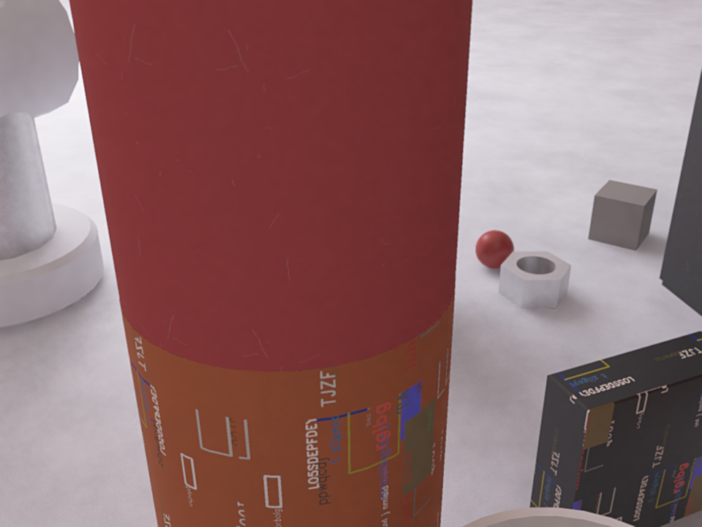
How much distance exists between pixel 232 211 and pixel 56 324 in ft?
1.192

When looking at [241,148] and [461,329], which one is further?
[461,329]

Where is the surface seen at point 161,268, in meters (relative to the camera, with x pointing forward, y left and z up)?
(0.167, 0.040, -0.001)

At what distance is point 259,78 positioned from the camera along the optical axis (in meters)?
0.141

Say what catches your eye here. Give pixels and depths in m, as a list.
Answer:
- block (622, 214): 0.553 m
- nut (532, 285): 0.482 m

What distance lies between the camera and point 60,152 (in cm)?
74.8

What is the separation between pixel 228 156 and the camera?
5.84 inches

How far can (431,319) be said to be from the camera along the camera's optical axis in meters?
0.186

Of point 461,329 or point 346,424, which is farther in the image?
point 461,329

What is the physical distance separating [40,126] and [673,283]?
0.634 metres

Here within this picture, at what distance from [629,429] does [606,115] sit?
61.0 centimetres

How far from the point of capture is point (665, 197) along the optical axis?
0.642 meters

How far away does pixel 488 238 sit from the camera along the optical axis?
524 millimetres

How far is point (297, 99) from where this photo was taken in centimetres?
14.3

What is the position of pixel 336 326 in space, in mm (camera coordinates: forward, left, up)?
(168, 3, -13)

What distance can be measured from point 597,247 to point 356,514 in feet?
1.358

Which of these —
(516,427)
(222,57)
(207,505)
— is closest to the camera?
(222,57)

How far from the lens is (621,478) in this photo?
0.305 meters
